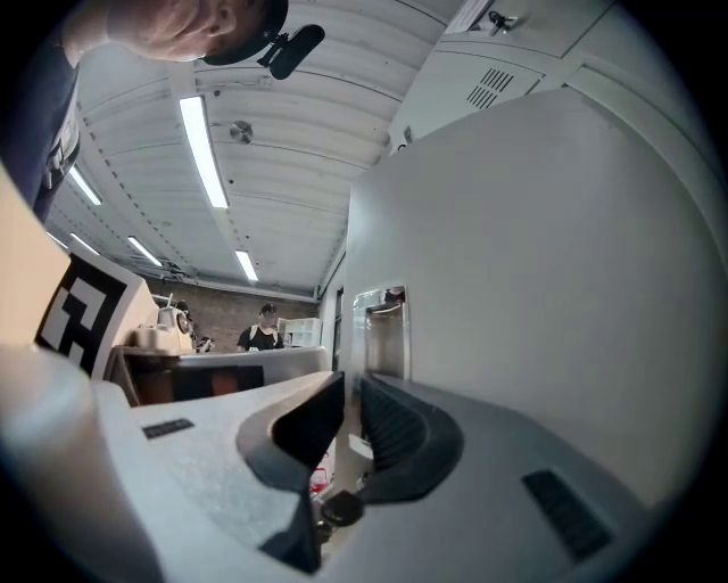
Q: Quick one: depth of the spot at pixel 217,247 in meters? Reply in plain English.
A: Maybe 2.69 metres.
Q: how far between the spot at pixel 265,281 and the spot at pixel 305,183
In meters, please. Reply in plain English.
A: Somewhere around 3.26 metres.
Q: Tell me the distance between the spot at pixel 267,268 and the spot at pixel 201,223. In meters, please. Reply in plain English.
A: approx 1.69 metres
